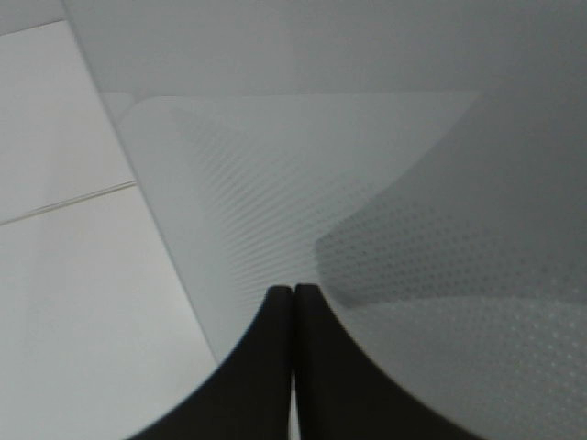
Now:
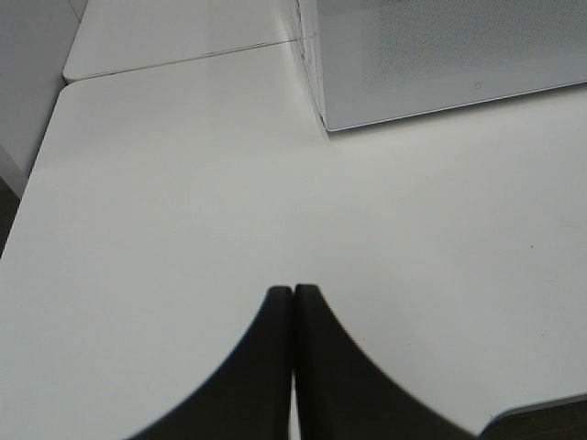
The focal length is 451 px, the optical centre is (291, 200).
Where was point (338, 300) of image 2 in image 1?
out of view
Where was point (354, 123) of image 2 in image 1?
hidden
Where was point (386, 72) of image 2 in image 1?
hidden
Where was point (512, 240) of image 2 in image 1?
out of view
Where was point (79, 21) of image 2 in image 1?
out of view
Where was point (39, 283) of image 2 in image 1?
out of view
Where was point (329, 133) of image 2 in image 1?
hidden
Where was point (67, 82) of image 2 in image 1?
out of view
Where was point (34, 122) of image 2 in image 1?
out of view
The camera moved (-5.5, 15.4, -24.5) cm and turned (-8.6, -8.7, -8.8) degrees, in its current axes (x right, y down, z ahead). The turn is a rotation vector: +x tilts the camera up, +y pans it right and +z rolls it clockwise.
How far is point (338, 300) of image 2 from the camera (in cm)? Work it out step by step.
Same point in image 1: out of view, so can't triangulate
Depth ≈ 40.1 cm
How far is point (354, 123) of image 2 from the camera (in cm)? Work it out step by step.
Same point in image 1: hidden, so can't triangulate
Depth ≈ 52.9 cm
